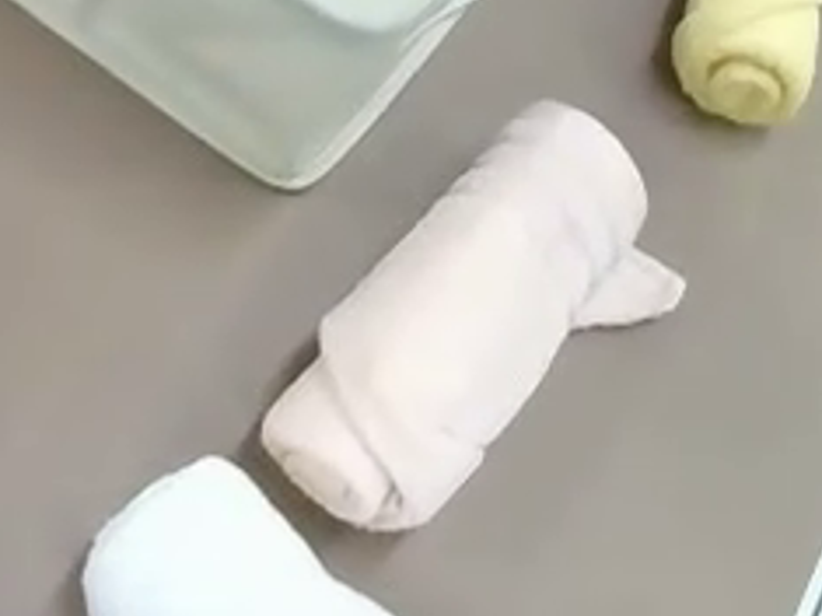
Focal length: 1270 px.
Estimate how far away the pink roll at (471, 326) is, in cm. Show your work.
True size ≈ 8.6 cm
Edges: (394, 249), (535, 390)
Size in pixels = √((535 - 394)² + (390 - 249)²) = 199 px
Distance from the camera = focal length × true size / size in pixels = 1270 × 8.6 / 199 = 54.9 cm
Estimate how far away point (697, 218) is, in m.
0.684
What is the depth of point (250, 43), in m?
0.524
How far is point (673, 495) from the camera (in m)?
0.618
